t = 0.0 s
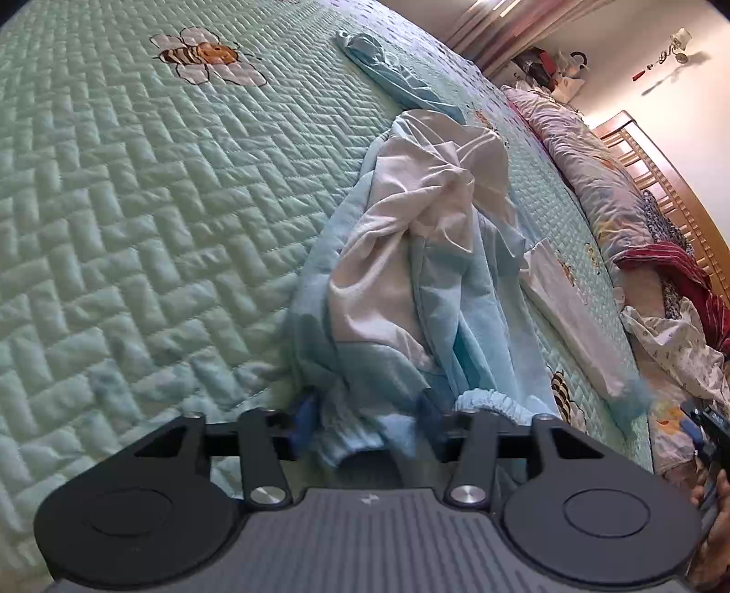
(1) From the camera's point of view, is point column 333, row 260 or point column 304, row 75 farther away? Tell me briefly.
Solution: I think point column 304, row 75.
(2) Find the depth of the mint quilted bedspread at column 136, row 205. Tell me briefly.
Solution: Roughly 0.144 m.
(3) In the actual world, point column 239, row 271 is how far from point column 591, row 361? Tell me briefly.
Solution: Just about 0.423 m.
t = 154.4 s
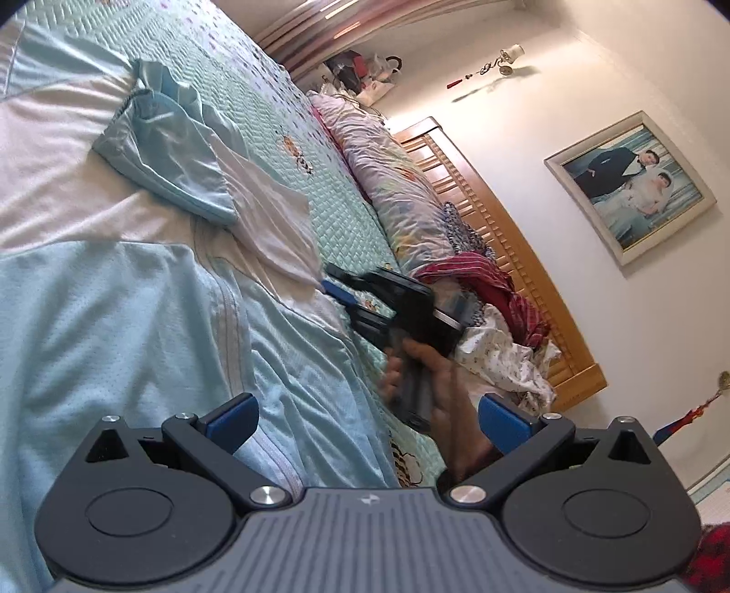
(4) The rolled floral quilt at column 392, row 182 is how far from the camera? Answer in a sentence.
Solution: The camera is 1.154 m from the rolled floral quilt at column 392, row 182.
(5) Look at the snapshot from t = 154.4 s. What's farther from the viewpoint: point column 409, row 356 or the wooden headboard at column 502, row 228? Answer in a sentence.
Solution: The wooden headboard at column 502, row 228 is the farther one.
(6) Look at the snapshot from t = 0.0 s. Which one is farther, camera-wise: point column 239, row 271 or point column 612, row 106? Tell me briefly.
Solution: Point column 612, row 106 is further.
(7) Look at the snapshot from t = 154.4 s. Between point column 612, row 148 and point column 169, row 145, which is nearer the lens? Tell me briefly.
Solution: The nearer one is point column 169, row 145.
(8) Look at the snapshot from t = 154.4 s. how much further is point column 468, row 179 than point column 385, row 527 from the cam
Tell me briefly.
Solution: 1.573 m more distance.
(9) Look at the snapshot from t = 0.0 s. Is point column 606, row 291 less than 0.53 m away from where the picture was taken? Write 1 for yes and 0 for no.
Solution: 0
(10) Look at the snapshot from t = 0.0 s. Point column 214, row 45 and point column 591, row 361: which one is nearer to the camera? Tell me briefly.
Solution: Point column 214, row 45, it seems.
